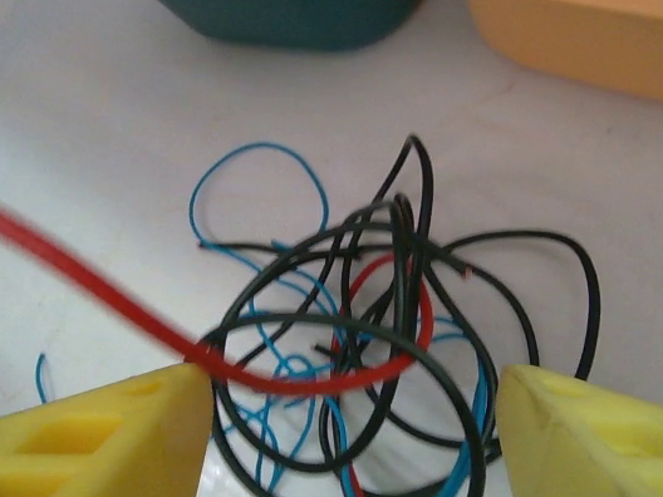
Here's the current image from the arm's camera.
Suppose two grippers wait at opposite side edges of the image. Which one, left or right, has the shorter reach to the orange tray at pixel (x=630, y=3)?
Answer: Right.
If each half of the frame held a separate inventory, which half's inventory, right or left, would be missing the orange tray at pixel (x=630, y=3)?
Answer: Left.
